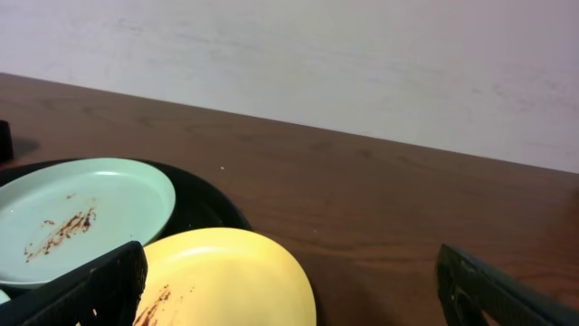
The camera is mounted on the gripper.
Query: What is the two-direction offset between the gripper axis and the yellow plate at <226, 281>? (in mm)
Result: 53 mm left and 130 mm down
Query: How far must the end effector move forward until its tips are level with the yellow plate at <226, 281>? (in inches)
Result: 4.6 in
